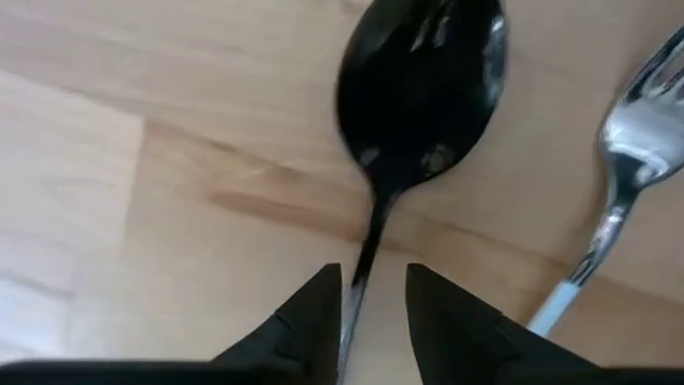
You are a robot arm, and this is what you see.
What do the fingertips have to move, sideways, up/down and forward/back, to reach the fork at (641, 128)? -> right by 6.3 cm / up by 4.1 cm / back by 0.1 cm
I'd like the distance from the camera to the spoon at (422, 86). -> ~9.1 cm
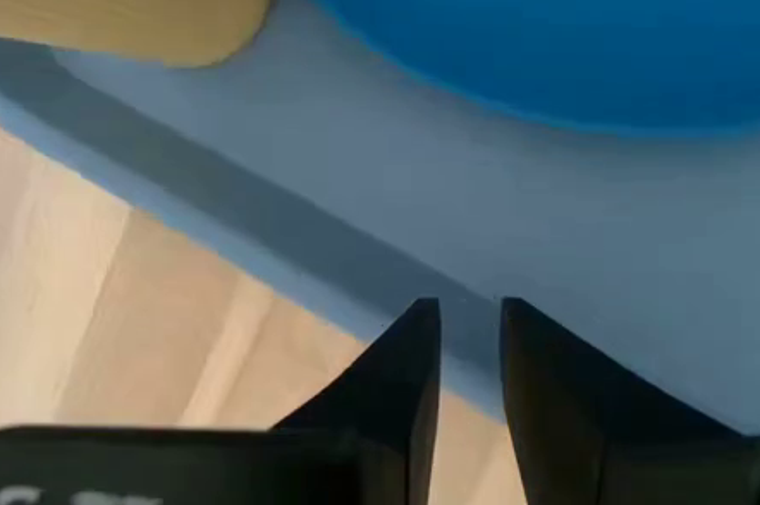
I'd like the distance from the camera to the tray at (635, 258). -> ~14.6 cm
